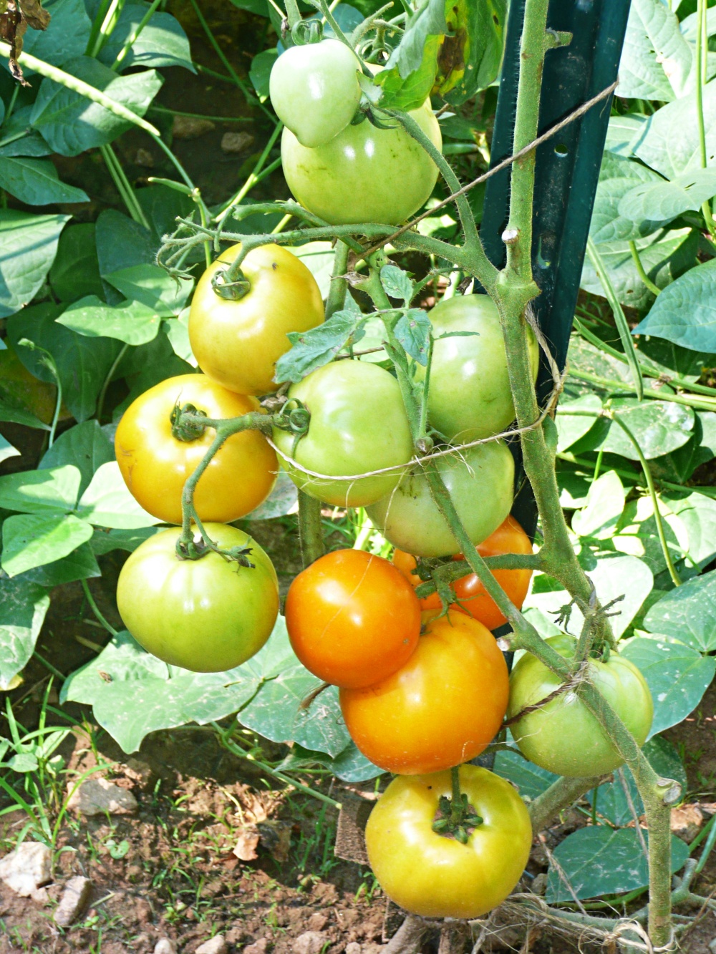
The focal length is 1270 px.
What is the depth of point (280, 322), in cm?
48.7
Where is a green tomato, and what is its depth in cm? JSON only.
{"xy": [442, 857], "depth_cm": 54.3}
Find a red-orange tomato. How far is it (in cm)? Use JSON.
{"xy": [432, 701], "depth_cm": 51.5}
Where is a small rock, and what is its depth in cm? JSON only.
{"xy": [102, 799], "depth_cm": 76.2}
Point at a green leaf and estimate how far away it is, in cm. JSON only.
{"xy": [603, 864], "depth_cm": 67.5}
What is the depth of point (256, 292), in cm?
48.9
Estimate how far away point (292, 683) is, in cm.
70.4
